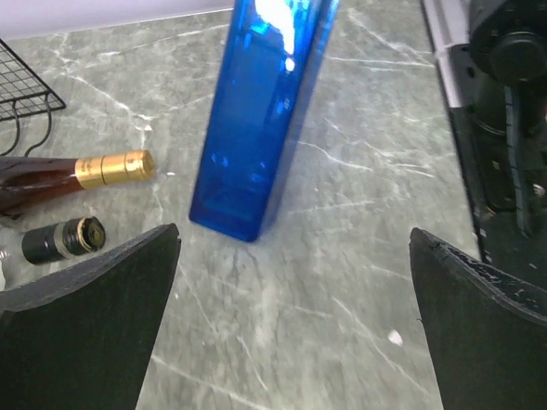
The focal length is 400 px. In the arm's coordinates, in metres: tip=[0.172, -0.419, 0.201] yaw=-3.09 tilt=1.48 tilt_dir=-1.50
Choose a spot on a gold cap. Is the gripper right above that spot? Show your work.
Gold cap: pixel (100, 171)
Where the gripper would land: (341, 346)
Error right in the picture ≈ -0.208 m
Error up in the picture ≈ 0.143 m
Picture right, in the arm's axes = (cos(yaw), sin(yaw)) = (cos(-3.09), sin(-3.09)) = (-0.999, -0.052)
Picture up, in the arm's axes = (-sin(yaw), cos(yaw)) = (0.052, -0.999)
Move = error right * picture right + error up * picture up = -0.208 * (-0.999, -0.052) + 0.143 * (0.052, -0.999) = (0.215, -0.132) m
Target = tip + move = (0.172, -0.419) + (0.215, -0.132) = (0.387, -0.551) m
Length of the move = sqrt(0.215^2 + (-0.132)^2) = 0.252 m
Lined up (within 0.02 m)? 0.252 >= 0.02, so no
